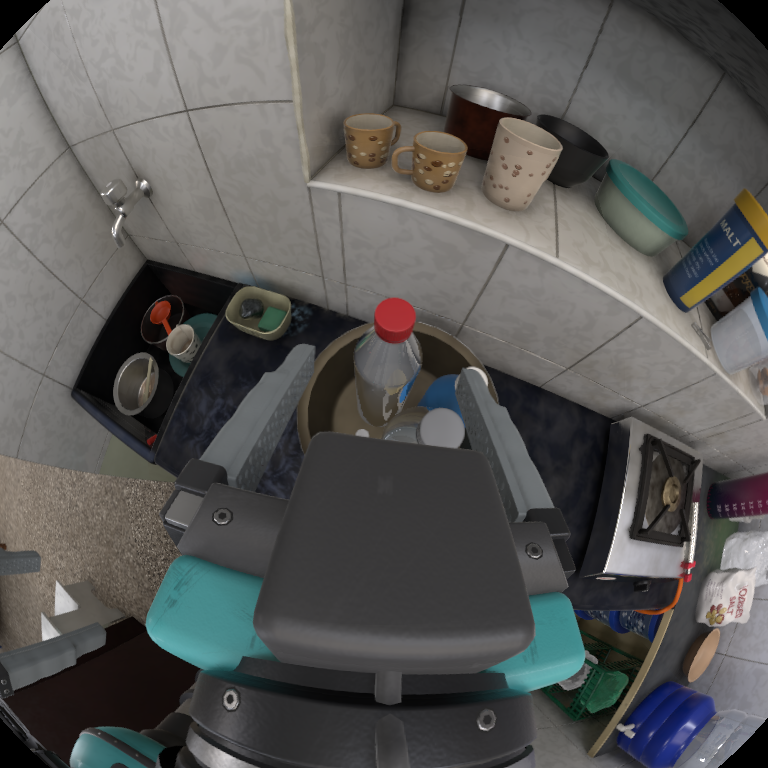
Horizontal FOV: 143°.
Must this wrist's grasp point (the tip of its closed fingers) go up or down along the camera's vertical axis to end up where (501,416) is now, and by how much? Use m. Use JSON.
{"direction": "down", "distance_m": 0.022}

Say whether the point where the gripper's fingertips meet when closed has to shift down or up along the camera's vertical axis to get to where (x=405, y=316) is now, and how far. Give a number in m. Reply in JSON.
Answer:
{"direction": "up", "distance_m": 0.046}

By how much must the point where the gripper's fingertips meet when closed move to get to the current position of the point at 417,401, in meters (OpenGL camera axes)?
(0.056, -0.038, -0.355)

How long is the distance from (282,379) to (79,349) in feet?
2.609

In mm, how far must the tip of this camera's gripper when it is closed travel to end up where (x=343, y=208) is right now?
264

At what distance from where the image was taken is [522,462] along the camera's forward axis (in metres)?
0.098

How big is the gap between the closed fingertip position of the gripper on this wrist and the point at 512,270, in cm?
25.2

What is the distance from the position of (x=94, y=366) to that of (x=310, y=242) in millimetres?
665

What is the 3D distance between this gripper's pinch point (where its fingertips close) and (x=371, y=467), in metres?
0.126

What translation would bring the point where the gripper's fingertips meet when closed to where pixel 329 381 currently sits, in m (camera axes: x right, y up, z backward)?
(-0.087, -0.004, -0.305)

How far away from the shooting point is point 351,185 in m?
0.300

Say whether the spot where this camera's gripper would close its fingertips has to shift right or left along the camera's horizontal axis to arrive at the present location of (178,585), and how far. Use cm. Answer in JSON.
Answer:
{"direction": "left", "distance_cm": 3.7}

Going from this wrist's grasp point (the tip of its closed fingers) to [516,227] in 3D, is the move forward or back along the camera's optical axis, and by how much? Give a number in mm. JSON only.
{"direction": "forward", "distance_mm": 126}

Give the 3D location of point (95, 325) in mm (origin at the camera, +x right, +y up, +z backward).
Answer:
(-723, 147, -517)

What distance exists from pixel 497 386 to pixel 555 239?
0.304 meters

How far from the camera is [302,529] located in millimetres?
33

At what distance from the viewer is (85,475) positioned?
109.9cm

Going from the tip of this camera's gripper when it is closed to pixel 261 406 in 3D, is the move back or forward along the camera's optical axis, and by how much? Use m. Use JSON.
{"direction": "back", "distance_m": 0.063}

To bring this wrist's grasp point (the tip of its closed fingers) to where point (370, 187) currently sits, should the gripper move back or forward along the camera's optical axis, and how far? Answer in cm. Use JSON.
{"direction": "forward", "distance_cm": 13.2}

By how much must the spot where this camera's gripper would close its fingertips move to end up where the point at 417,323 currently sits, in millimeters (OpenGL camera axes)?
(51, 87, -304)
